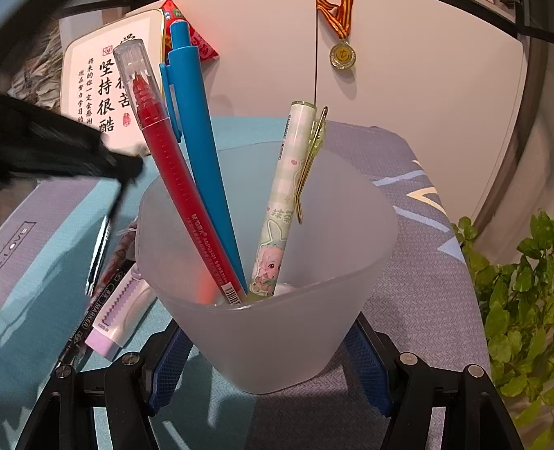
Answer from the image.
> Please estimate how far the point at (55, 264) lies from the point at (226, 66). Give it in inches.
21.5
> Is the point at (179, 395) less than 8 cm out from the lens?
nope
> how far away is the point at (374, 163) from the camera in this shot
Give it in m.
0.280
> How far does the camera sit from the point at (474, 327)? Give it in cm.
12.4
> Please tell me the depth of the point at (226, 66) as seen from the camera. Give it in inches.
20.1
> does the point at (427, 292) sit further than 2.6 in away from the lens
yep
